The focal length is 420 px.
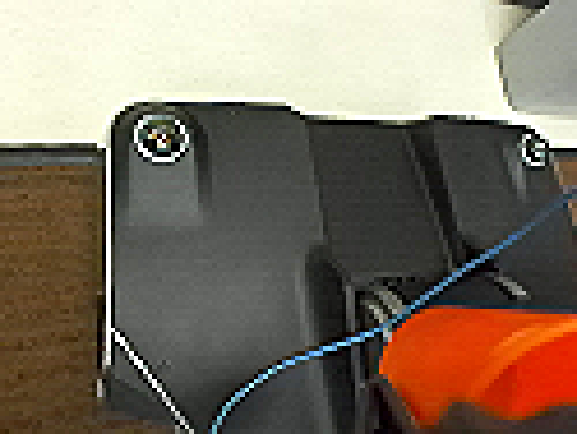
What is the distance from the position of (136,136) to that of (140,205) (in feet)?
0.247

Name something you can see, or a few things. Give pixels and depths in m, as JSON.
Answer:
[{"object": "orange bowl", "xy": [542, 367], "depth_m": 0.160}]

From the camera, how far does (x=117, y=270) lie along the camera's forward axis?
422mm

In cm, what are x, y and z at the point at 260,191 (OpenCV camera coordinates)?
(-3.1, -2.9, 48.2)

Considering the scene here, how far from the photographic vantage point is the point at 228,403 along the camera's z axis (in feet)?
1.297

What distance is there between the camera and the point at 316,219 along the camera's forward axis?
483 millimetres

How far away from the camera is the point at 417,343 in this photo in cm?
14.8

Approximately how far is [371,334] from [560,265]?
1.310 feet

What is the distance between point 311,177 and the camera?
1.644 ft

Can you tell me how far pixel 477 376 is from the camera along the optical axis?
11.0 cm

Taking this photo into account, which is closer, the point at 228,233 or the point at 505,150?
the point at 228,233

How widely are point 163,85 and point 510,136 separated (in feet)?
1.764

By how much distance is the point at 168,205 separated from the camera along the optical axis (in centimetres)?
45.2

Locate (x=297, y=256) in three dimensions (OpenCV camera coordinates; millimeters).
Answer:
(11, 43, 463)

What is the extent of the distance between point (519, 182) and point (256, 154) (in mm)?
402

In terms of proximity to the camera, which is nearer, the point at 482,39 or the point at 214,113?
the point at 214,113

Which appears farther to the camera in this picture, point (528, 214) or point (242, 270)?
point (528, 214)

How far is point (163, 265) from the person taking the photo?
43.3 centimetres
